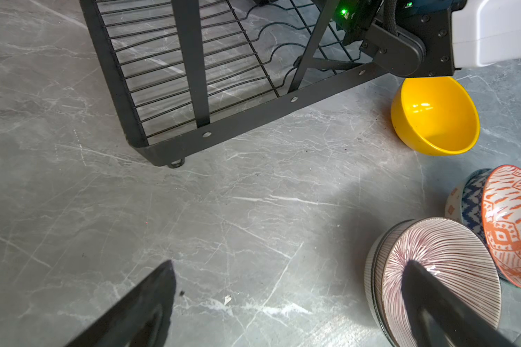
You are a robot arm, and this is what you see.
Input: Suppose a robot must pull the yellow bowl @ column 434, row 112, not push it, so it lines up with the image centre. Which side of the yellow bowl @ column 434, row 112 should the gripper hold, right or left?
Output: left
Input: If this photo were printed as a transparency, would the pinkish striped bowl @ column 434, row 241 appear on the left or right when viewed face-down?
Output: left
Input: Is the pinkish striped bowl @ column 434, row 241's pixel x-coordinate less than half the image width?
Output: no
